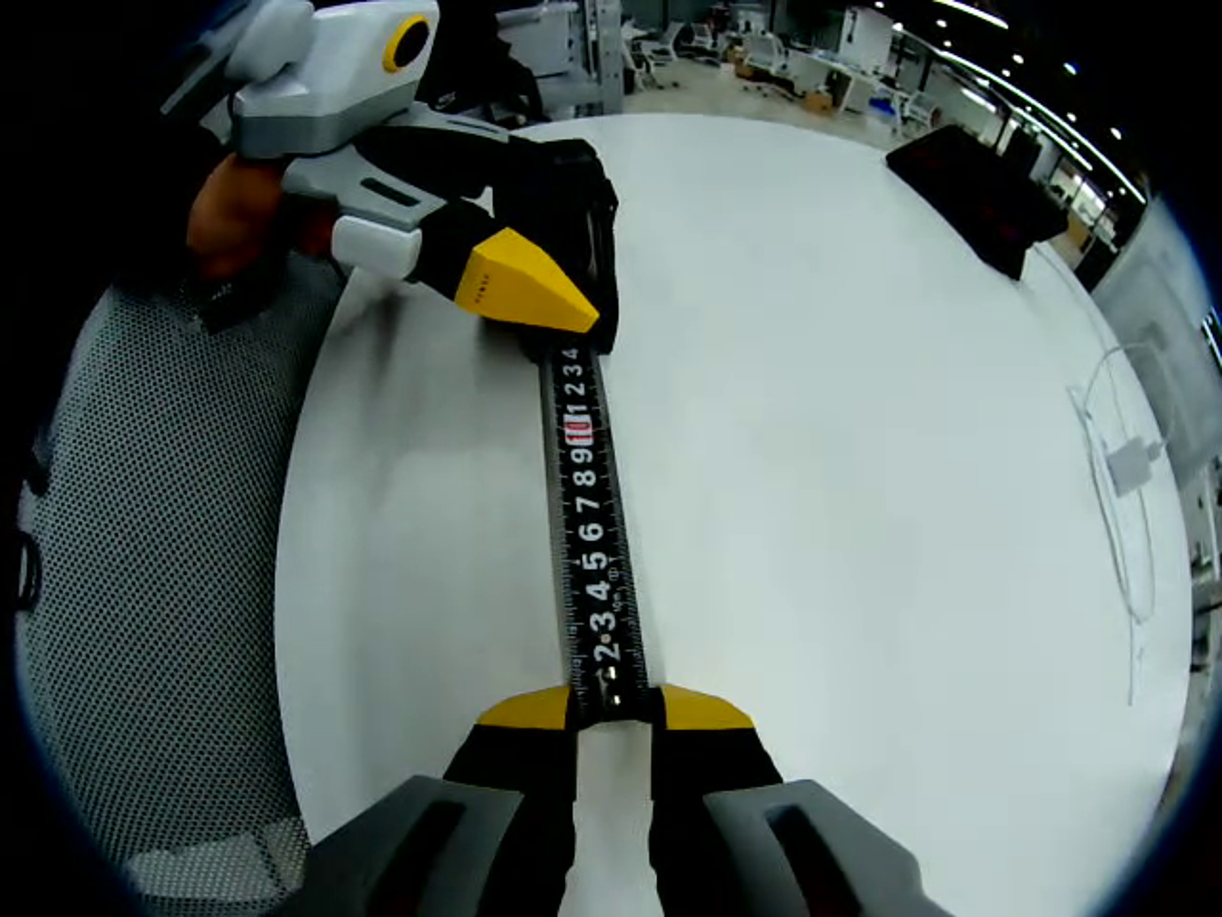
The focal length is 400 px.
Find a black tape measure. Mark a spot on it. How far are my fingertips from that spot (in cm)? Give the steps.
Where the fingertips would meet: at (626, 670), depth ≈ 12.5 cm
Black tape measure: at (608, 679), depth ≈ 10.6 cm
Forward = object depth - fingertip depth = 10.6 - 12.5 = -1.9 cm
Right of the fingertips ≈ -0.6 cm
Down from the fingertips ≈ -0.7 cm
Straight-line distance = √(forward² + right² + down²) = √((-1.9)² + (-0.6)² + (-0.7)²) = 2.1 cm
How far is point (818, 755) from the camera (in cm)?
11.1
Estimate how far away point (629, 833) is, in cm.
10.3
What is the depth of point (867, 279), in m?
0.197
